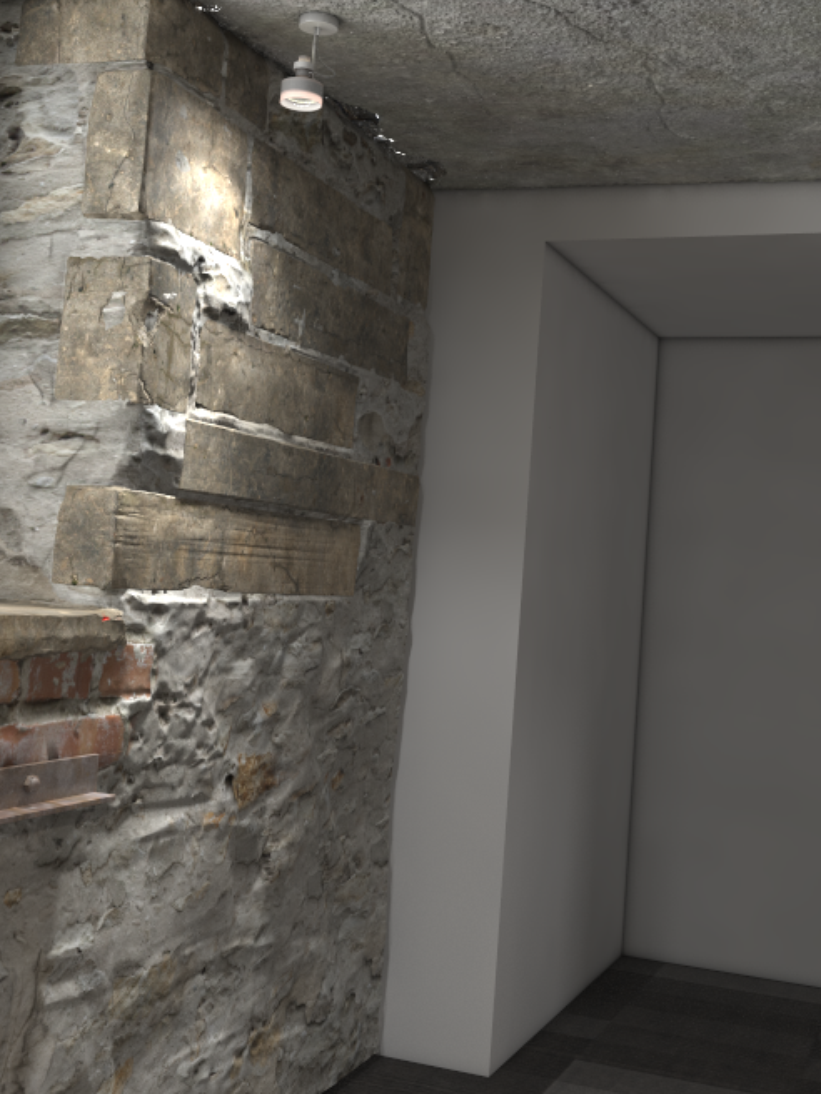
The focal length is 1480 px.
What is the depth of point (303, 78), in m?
2.61
